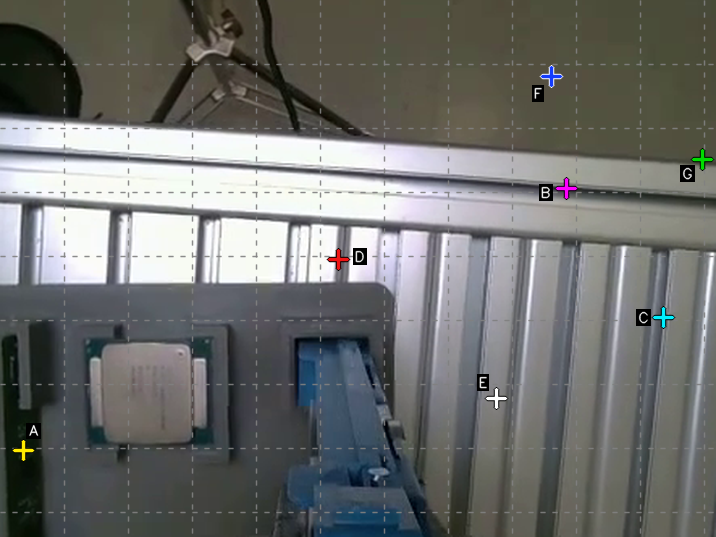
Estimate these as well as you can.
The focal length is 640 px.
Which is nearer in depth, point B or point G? point B
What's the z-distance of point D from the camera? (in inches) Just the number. 11
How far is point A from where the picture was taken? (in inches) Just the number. 9
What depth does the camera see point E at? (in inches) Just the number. 11
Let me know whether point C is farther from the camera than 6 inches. Yes
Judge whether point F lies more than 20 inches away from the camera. Yes
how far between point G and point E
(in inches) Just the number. 42
